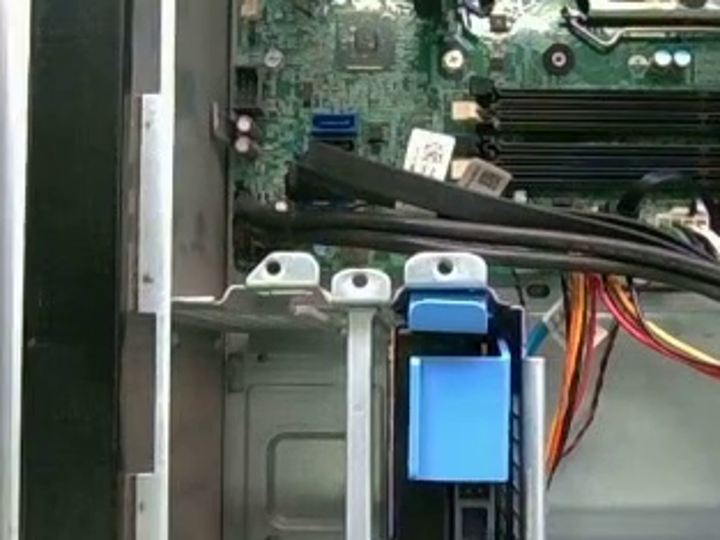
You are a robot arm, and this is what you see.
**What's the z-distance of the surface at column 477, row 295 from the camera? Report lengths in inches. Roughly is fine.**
It's roughly 8 in from the lens.

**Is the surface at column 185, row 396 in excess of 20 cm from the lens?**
Yep

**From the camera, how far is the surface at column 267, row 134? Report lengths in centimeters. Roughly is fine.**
Approximately 34 cm.

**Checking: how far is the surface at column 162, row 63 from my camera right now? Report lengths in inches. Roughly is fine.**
Approximately 8 in.

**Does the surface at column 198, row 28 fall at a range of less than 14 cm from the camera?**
Nope

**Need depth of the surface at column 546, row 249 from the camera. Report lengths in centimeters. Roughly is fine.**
Roughly 26 cm from the viewpoint.

